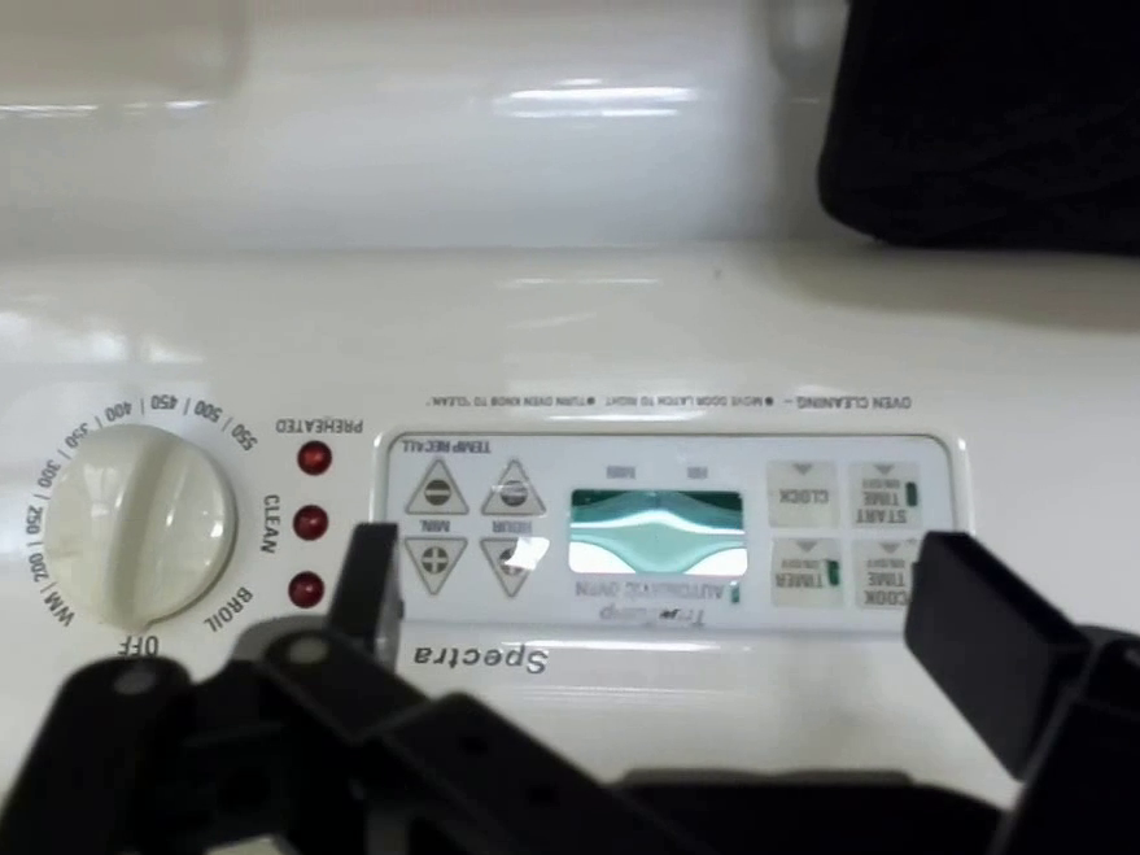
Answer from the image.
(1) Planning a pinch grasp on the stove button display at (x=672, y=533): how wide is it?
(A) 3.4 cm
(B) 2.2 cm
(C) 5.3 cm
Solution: B
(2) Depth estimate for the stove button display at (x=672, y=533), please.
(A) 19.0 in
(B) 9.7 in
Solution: B
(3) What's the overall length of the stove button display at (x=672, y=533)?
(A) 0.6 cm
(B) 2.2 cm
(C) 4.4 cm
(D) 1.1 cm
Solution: C
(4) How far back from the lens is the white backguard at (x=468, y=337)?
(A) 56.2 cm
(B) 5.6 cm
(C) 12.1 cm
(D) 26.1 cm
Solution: D
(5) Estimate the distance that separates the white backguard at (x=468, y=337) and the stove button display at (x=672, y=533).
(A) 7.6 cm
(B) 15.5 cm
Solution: A
